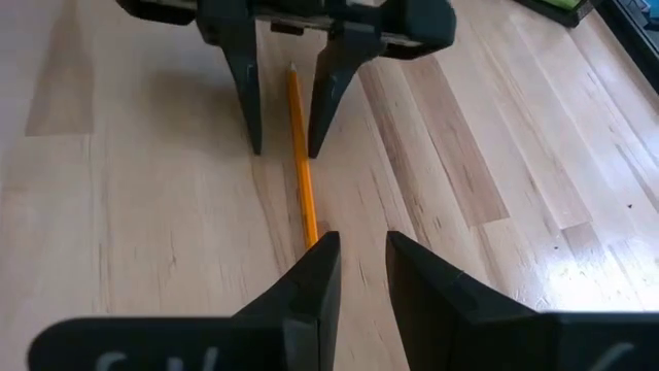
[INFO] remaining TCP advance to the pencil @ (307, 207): 9.0 centimeters.
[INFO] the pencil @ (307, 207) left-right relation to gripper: Left.
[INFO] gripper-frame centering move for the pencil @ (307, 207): 2.9 centimeters to the left, then 2.8 centimeters down.
